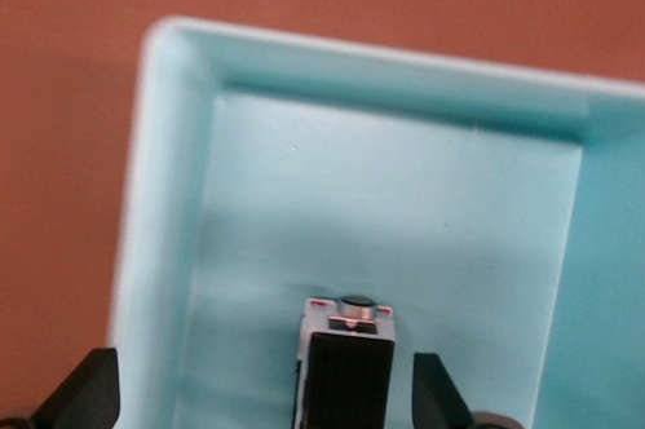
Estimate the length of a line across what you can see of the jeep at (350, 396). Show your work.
Physical span ≈ 4.7 cm
Edges: (295, 390), (386, 400)
Span in pixels = √((386 - 295)² + (400 - 390)²) = 92 px
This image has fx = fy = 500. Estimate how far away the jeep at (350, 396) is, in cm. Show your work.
Distance from the camera = focal length × physical span / span in pixels = 500 × 4.7 / 92 = 25.5 cm
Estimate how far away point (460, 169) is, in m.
0.300
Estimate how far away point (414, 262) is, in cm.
30.3
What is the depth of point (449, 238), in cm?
30.2
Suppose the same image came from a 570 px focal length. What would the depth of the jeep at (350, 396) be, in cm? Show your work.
Distance from the camera = focal length × physical span / span in pixels = 570 × 4.7 / 92 = 29.1 cm
